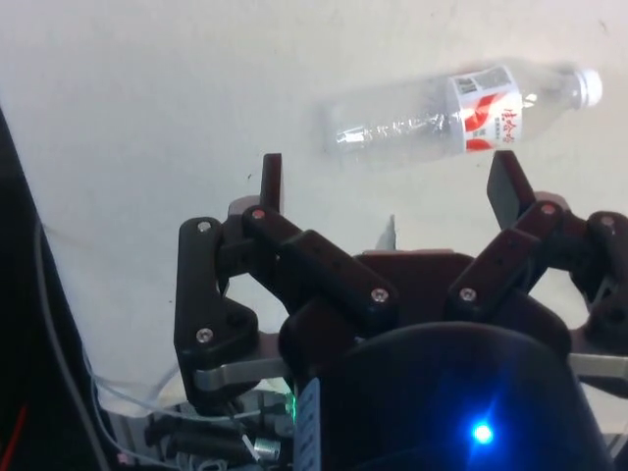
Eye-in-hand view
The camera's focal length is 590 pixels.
Prompt: Give me the longest visible dimension of the bottle. [centimeters]
Response: Best guess, 23.2 centimeters.

Prompt: How wide does the bottle measure, in centimeters?
Response: Just about 6.8 centimeters.

Prompt: What depth would a depth sensor at the camera report for the bottle, in centimeters?
Response: Approximately 49.7 centimeters.

